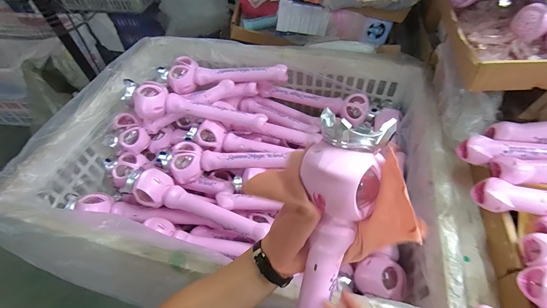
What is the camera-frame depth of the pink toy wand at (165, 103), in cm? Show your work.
Edge pixels: (134, 108), (265, 116)
True span parallel to the image plane ≈ 34.9 cm
Span in the image = sqrt((265 - 134)^2 + (116 - 108)^2) = 131 px
Focal length ≈ 270 px
Distance from the camera = focal length * true span / span in the image = 270 * 34.9 / 131 = 71.9 cm
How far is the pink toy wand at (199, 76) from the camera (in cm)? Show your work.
Edge pixels: (167, 80), (286, 66)
True span parallel to the image plane ≈ 34.9 cm
Span in the image = sqrt((286 - 167)^2 + (80 - 66)^2) = 120 px
Distance from the camera = focal length * true span / span in the image = 270 * 34.9 / 120 = 78.5 cm
